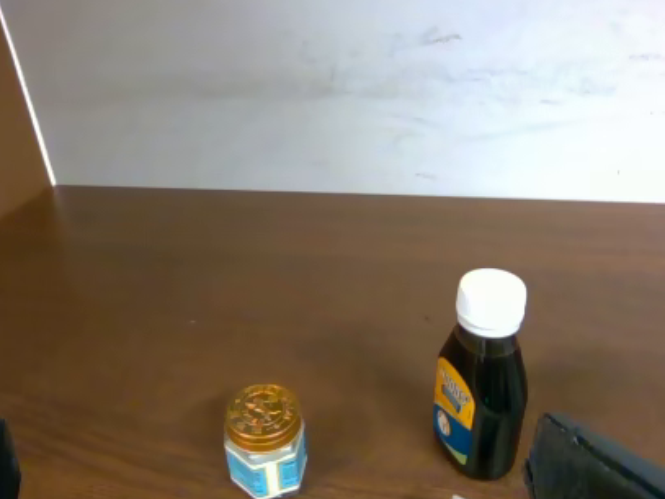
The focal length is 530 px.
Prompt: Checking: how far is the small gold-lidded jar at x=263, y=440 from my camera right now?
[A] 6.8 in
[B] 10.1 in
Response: B

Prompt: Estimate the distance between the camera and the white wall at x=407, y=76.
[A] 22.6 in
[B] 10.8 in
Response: A

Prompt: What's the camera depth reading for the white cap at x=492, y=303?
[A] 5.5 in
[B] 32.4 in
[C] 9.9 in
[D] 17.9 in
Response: C

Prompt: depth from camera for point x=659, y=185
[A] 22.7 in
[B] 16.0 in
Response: A

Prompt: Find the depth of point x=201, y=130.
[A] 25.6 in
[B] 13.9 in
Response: A

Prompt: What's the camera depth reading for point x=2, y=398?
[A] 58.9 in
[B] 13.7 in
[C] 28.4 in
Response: B

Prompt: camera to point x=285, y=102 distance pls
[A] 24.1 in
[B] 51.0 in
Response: A

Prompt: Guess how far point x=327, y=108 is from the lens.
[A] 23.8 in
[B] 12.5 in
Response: A

